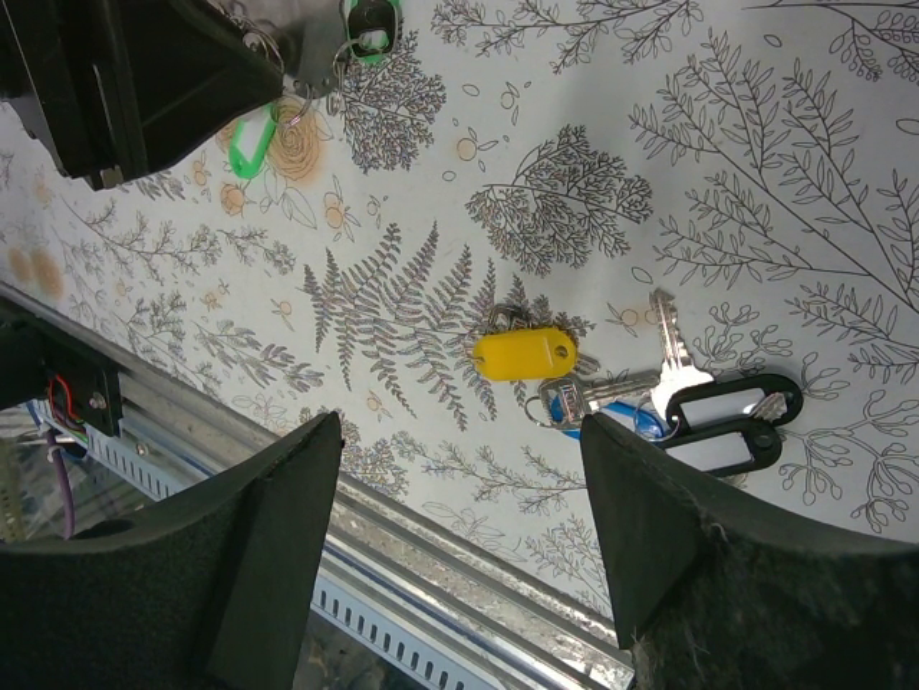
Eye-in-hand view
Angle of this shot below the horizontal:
54°
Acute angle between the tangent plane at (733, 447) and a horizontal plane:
4°
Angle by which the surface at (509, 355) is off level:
1°
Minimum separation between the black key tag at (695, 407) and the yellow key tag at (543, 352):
4 centimeters
